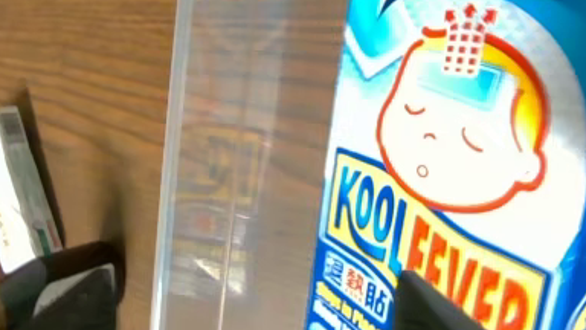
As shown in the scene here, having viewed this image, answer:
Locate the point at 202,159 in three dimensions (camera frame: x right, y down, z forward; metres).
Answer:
(-0.052, -0.003, 0.280)

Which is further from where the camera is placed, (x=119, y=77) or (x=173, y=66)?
(x=119, y=77)

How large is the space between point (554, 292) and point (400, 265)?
4.7cm

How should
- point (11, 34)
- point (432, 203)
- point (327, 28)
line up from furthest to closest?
point (11, 34) → point (327, 28) → point (432, 203)

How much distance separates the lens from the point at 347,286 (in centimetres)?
19.6

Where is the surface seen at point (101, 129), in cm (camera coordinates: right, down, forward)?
(-13.0, -2.4, 32.6)

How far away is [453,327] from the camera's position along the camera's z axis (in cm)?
7.5

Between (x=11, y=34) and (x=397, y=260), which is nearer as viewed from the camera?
(x=397, y=260)

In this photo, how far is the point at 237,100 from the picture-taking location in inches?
10.31

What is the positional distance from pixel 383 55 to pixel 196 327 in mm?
202

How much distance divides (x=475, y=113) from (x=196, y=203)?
0.174m

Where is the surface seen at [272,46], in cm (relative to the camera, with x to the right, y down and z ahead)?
(-1.1, -6.0, 24.6)

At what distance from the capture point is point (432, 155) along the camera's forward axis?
171 millimetres

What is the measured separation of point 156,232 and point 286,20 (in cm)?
15.5

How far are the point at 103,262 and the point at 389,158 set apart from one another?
0.720ft

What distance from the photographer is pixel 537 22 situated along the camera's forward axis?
148 mm

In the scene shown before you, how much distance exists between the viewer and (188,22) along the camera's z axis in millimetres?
273

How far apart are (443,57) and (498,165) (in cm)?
3.9

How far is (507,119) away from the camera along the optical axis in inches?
6.14

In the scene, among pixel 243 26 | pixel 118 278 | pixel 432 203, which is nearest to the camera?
pixel 432 203

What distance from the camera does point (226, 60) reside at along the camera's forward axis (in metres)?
0.262

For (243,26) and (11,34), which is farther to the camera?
(11,34)

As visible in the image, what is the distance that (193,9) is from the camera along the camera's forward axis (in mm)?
270
